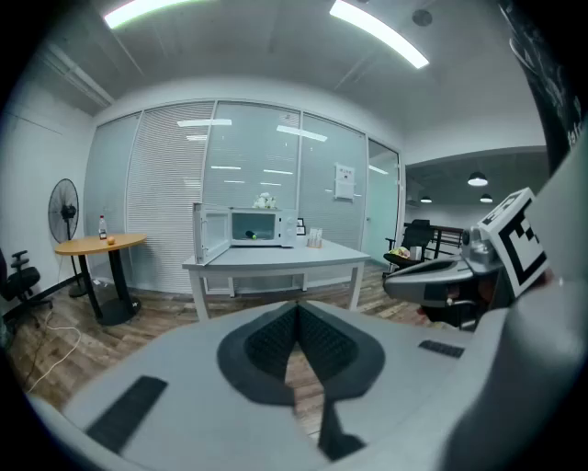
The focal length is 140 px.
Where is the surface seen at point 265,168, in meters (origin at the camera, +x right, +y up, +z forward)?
(-0.331, 0.749, 1.464)

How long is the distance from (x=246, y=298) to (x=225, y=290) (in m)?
0.28

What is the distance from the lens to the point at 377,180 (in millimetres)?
2032

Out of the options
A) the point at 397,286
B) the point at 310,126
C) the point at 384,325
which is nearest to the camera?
the point at 384,325

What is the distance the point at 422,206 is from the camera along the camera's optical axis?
221.5 cm

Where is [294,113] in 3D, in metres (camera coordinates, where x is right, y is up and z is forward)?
(-0.010, 1.564, 1.451)

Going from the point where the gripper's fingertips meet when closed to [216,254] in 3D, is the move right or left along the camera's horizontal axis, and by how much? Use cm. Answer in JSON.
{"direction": "left", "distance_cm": 38.6}

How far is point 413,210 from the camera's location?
239.3cm

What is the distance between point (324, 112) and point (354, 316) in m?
2.35

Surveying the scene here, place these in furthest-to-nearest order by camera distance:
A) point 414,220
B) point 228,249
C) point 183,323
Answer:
1. point 414,220
2. point 183,323
3. point 228,249

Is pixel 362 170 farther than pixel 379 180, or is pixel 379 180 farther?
pixel 379 180

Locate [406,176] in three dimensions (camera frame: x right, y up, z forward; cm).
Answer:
(223.9, 118.4, 222.8)

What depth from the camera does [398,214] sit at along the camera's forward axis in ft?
7.38

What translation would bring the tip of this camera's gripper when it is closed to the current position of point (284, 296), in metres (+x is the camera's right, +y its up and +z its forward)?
(-0.138, -0.684, 1.461)

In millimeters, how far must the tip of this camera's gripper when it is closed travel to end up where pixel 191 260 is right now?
663

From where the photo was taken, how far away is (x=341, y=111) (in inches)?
64.20

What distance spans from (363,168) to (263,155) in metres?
1.46

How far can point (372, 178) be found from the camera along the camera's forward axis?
1.99 meters

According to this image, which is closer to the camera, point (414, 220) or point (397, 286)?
point (397, 286)

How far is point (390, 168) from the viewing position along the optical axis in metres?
2.12

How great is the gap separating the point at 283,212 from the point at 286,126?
4.323ft

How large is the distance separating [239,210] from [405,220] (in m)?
3.02

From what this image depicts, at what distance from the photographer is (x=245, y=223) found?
3.593 ft

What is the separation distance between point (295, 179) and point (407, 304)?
204.6cm

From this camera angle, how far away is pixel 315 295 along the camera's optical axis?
1626mm

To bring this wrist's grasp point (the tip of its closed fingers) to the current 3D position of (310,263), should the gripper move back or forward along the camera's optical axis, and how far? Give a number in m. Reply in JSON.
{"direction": "forward", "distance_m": 0.559}

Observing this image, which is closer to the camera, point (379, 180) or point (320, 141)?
point (320, 141)
